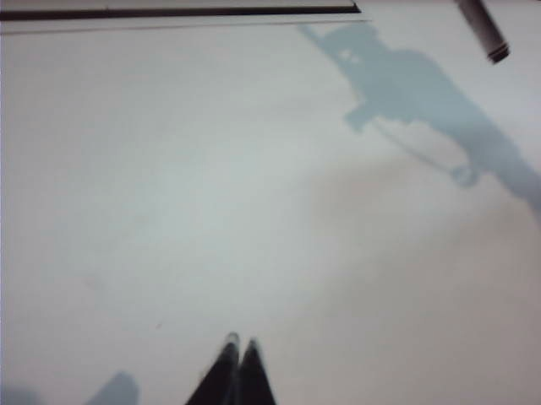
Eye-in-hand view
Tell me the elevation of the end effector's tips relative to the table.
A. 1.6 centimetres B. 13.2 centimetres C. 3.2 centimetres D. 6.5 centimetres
B.
